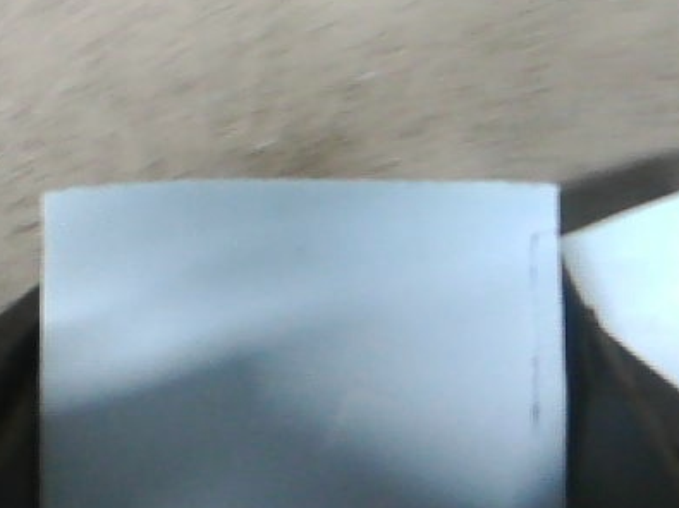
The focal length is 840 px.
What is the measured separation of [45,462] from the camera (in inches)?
3.61

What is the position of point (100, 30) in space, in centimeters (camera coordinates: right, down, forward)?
(-7.1, -6.7, 24.5)

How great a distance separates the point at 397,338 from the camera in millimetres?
91

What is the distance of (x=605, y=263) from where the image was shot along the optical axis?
0.620ft

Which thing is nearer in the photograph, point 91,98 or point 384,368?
point 384,368

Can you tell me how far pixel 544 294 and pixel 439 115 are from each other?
164 millimetres

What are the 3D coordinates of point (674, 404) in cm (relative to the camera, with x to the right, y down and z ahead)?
(3.3, 1.5, 8.6)

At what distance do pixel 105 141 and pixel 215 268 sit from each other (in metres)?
0.165

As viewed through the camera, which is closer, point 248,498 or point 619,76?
point 248,498

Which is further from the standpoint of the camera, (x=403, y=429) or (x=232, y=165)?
(x=232, y=165)

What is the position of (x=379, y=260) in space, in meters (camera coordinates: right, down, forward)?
(0.004, 0.001, 0.091)

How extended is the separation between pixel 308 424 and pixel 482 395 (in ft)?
0.061

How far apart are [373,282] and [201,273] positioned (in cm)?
1.8

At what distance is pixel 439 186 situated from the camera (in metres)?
0.092

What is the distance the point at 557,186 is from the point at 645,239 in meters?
0.064

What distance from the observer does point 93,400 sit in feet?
0.298

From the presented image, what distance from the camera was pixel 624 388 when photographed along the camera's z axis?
8.9cm

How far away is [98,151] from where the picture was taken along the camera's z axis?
0.792 ft

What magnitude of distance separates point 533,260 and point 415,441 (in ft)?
0.076

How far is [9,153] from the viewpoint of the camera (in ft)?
0.784

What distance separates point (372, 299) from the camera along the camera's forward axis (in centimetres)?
9.1
